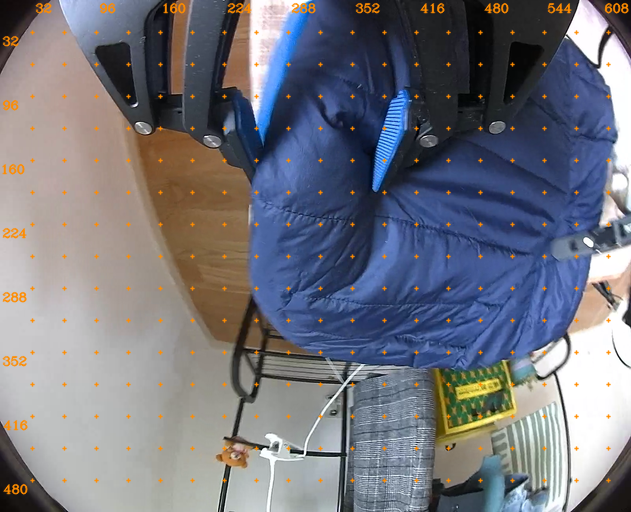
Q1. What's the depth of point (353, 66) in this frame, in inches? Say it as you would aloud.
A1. Three inches.

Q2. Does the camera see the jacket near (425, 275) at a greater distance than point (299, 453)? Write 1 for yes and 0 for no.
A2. 0

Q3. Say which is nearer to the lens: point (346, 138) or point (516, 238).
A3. Point (346, 138).

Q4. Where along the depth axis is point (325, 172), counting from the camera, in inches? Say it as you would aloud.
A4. Four inches.

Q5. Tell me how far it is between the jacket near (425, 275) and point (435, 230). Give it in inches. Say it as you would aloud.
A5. One inch.

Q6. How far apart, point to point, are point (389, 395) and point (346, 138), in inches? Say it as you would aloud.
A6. Twenty-six inches.

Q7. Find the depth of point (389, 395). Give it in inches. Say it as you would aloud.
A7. Twenty-one inches.

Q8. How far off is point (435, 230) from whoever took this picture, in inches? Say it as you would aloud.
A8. Five inches.

